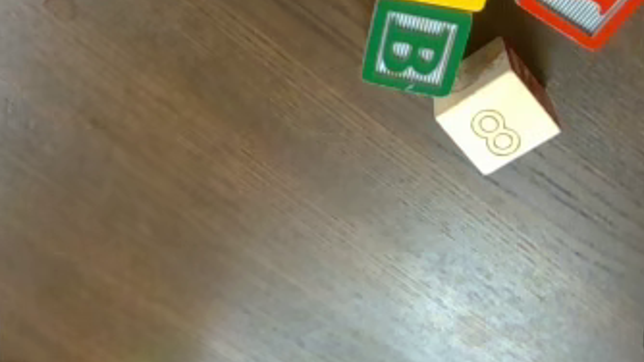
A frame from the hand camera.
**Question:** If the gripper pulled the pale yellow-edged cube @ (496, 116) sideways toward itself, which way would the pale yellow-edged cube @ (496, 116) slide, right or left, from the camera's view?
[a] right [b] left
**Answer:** b

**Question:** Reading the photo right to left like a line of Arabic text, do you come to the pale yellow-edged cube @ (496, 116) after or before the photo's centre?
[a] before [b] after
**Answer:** a

